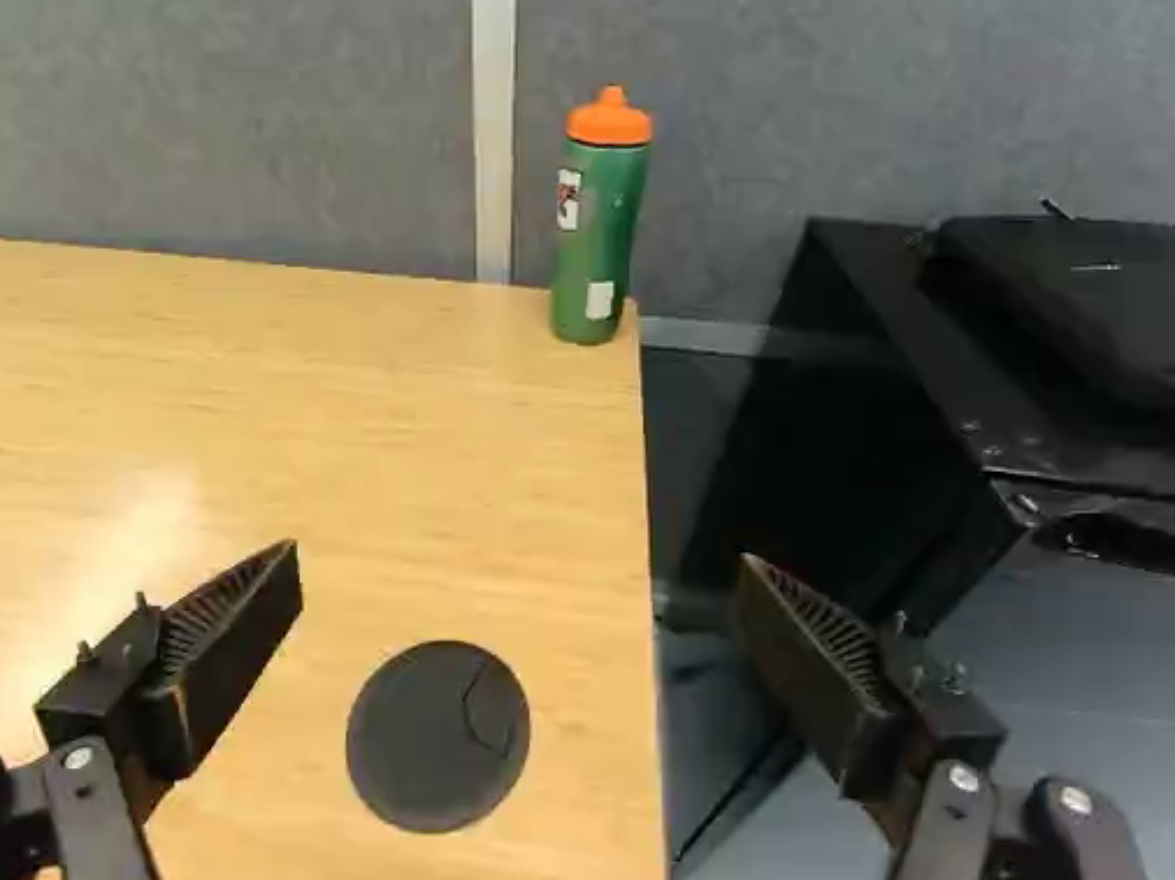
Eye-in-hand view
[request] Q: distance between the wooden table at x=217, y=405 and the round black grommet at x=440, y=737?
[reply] Straight line: 13.6 in.
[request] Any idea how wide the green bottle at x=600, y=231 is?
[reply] Somewhere near 2.7 in.
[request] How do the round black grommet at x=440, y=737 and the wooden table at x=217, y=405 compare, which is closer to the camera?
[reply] The round black grommet is closer to the camera.
